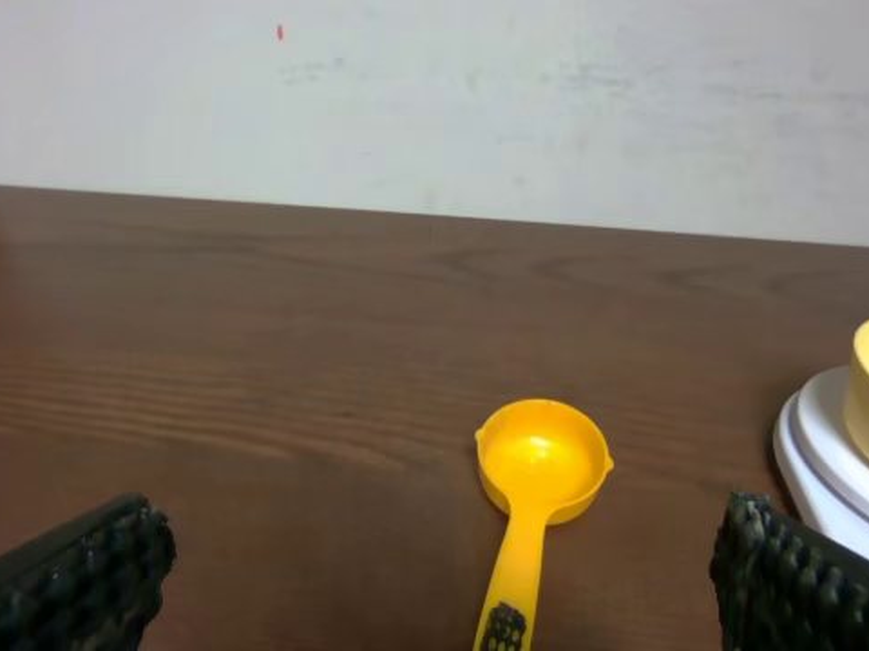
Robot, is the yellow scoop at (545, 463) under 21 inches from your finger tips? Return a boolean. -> true
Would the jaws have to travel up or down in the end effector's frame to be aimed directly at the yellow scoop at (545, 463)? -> down
